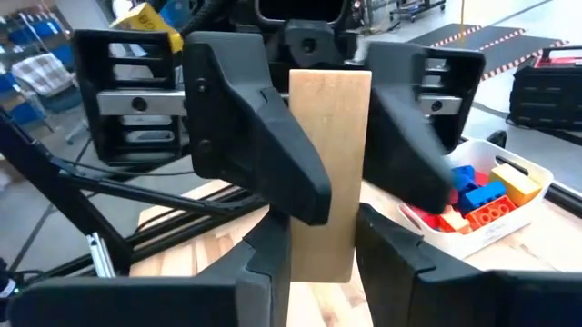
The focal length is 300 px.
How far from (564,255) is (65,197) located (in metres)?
0.77

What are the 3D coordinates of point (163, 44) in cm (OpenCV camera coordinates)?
(-5.7, -5.2, 12.5)

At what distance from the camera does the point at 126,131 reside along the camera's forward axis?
141mm

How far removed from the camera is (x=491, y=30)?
3.51 metres

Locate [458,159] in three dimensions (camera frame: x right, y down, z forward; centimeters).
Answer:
(28.7, -1.1, 51.5)

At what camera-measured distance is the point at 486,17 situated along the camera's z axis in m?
3.85

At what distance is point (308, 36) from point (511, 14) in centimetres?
489.9

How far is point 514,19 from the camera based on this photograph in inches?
142.05

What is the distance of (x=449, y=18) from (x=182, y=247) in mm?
4899

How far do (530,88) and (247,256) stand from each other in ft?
7.83

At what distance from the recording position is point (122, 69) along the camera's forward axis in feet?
0.43

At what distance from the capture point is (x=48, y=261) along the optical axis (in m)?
2.13

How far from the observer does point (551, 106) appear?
1.82m

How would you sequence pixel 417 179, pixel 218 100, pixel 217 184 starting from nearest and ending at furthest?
pixel 417 179 < pixel 218 100 < pixel 217 184

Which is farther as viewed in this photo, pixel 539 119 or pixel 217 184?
pixel 539 119

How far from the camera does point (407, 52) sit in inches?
4.95

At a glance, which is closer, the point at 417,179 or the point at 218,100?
the point at 417,179

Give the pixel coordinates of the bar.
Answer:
(331, 173)
